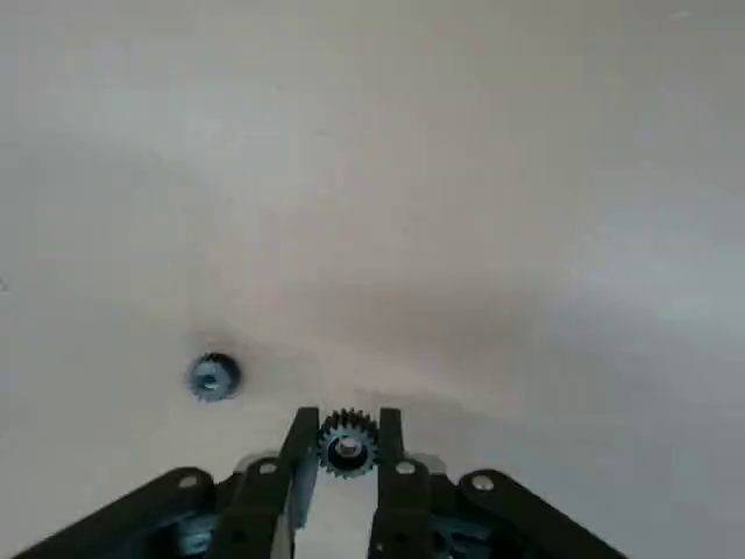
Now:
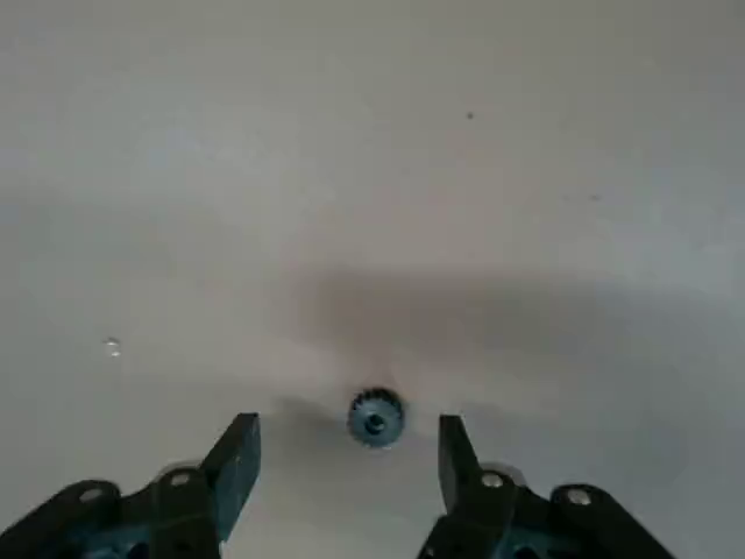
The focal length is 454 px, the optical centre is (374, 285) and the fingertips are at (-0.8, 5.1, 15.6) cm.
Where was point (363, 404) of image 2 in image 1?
[202, 365]
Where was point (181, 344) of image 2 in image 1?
[60, 292]
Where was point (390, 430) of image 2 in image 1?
[222, 388]
